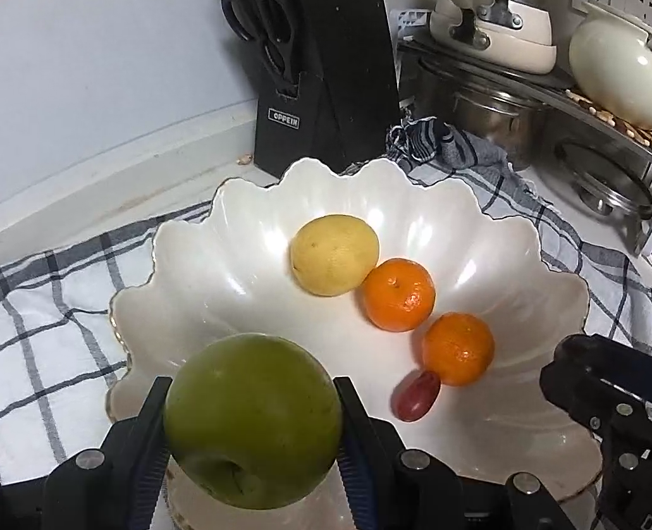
Could you check which is nearer to the camera, the spot at pixel (240, 355) or the spot at pixel (185, 240)?
A. the spot at pixel (240, 355) B. the spot at pixel (185, 240)
Answer: A. the spot at pixel (240, 355)
which one is more distant the spot at pixel (468, 109) or the spot at pixel (219, 43)
A. the spot at pixel (468, 109) B. the spot at pixel (219, 43)
Answer: A. the spot at pixel (468, 109)
Distance of the spot at pixel (58, 167) from camera < 40 centimetres?
A. No B. Yes
Answer: B. Yes
hey which is further back, the spot at pixel (556, 141) or the spot at pixel (489, 62)
A. the spot at pixel (556, 141) B. the spot at pixel (489, 62)
Answer: A. the spot at pixel (556, 141)
